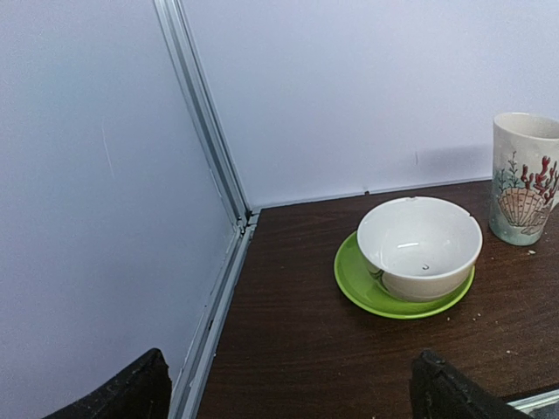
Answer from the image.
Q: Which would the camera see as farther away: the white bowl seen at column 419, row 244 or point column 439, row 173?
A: Point column 439, row 173
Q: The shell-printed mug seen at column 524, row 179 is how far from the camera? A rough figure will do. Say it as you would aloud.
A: Twenty-three centimetres
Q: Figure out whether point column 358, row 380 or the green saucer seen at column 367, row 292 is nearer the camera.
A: Point column 358, row 380
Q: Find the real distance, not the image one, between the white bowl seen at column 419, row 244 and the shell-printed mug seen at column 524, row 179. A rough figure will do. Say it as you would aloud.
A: Fourteen centimetres
